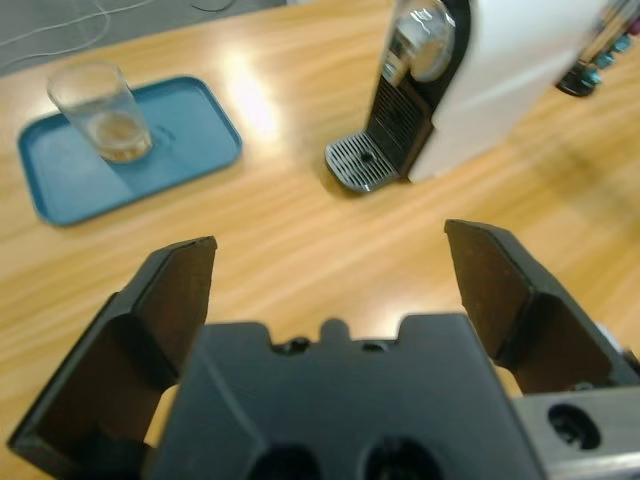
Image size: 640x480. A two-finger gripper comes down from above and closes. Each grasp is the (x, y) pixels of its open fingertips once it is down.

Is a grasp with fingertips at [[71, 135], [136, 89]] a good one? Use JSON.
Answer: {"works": true}

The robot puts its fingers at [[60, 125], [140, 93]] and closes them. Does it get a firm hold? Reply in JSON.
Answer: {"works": true}

